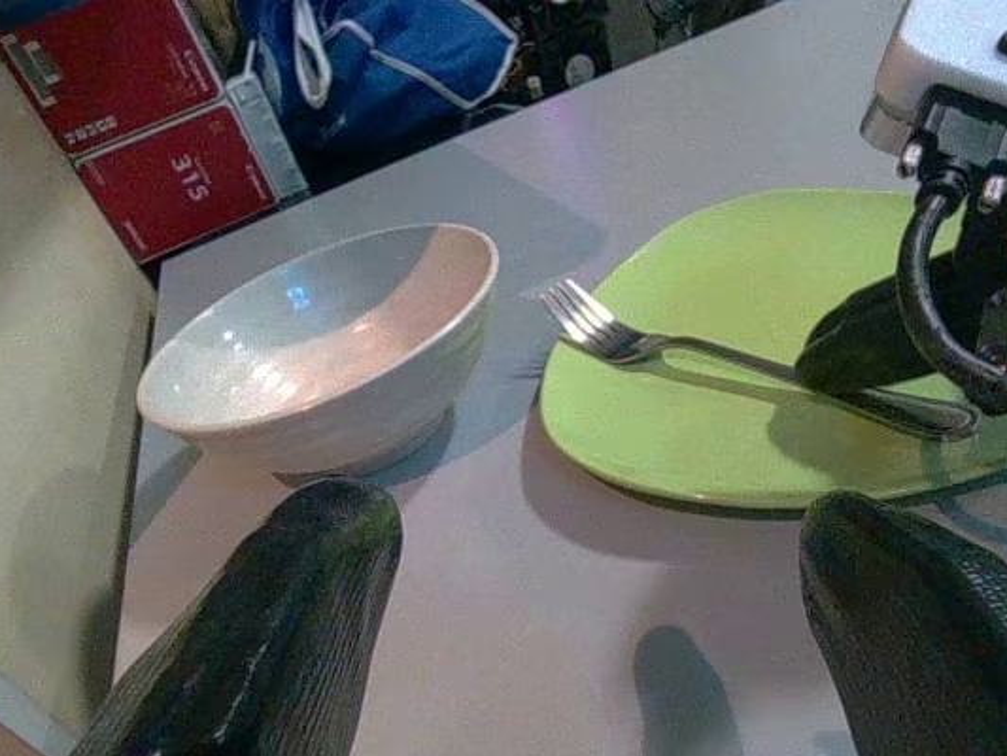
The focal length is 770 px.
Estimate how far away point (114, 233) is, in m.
0.71
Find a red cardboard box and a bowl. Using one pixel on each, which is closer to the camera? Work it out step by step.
Red cardboard box: pixel (182, 180), depth ≈ 71.6 cm
Bowl: pixel (325, 367), depth ≈ 37.3 cm
Comparison: 37.3 < 71.6
Closer: bowl
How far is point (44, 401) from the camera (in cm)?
41.9
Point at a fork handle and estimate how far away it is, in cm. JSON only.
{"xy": [934, 420], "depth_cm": 25.2}
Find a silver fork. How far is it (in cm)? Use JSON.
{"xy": [594, 329], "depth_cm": 34.4}
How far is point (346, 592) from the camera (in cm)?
8.1
